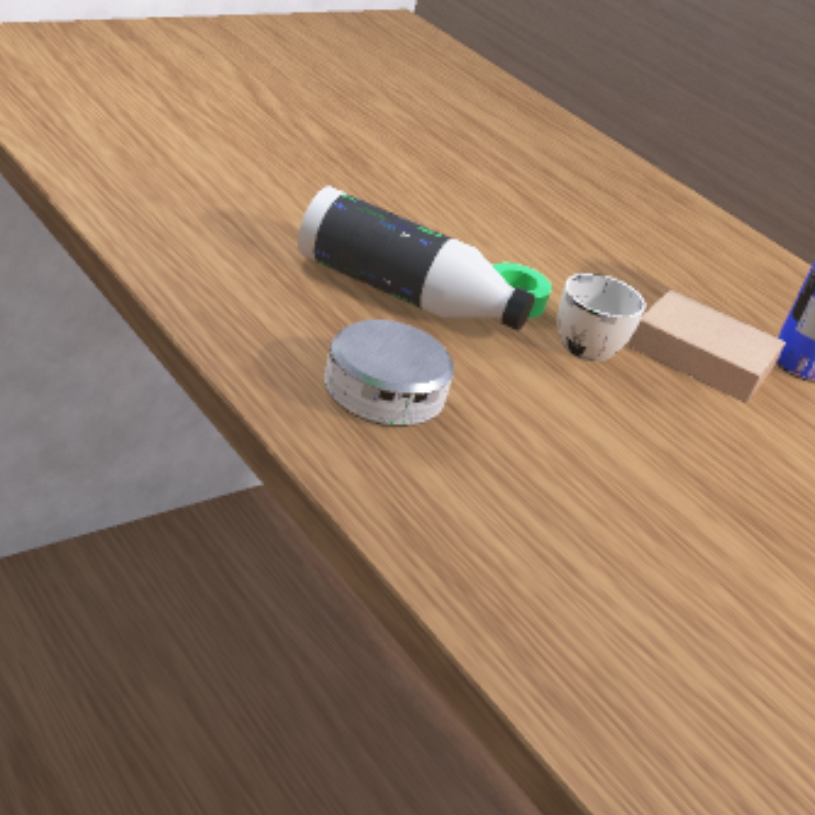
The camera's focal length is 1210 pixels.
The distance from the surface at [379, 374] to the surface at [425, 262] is 14.6 cm.
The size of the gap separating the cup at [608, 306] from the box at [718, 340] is 0.7 cm.
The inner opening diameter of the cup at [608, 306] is 5.8 cm.
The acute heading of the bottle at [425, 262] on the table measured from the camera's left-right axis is 26°.
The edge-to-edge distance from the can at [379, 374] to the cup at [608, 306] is 12.2 cm.
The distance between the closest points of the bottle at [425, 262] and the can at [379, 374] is 6.0 cm.
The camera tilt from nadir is 56°.
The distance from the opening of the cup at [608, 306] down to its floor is 4.2 cm.
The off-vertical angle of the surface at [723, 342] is 89°.
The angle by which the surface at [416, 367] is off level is 0°.
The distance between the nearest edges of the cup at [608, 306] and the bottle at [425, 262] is 2.1 cm.
